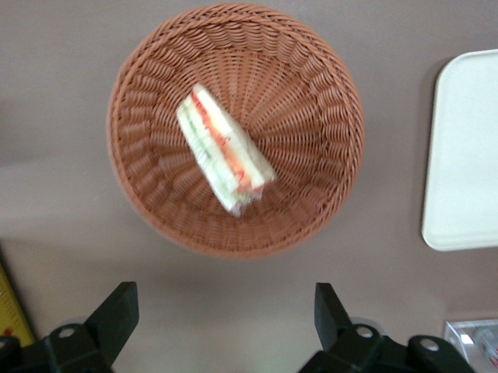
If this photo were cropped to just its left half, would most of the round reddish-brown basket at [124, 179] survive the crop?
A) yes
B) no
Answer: A)
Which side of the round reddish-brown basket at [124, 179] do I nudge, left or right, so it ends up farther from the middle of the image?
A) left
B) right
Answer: B)
